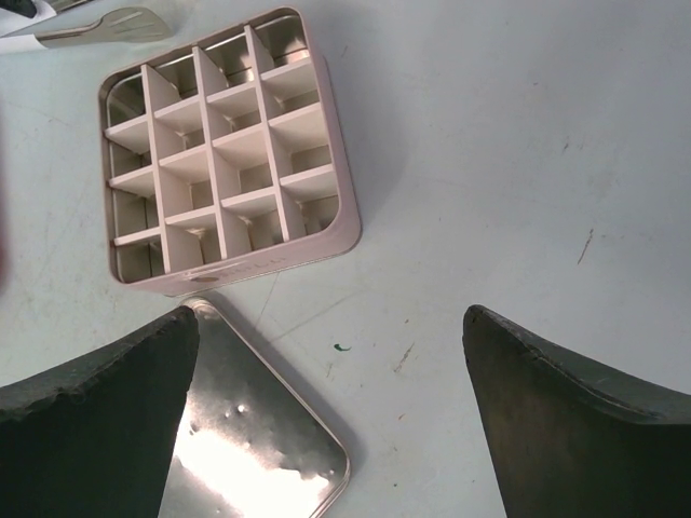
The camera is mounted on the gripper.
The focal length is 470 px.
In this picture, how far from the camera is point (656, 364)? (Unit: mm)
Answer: 288 mm.
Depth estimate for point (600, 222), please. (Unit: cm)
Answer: 31.2 cm.
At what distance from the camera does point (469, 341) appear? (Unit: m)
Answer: 0.144 m.
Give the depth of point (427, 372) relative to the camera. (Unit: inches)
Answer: 12.6 in.
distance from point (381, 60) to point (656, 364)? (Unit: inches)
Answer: 11.4 in.
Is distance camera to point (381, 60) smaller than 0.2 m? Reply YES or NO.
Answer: NO.
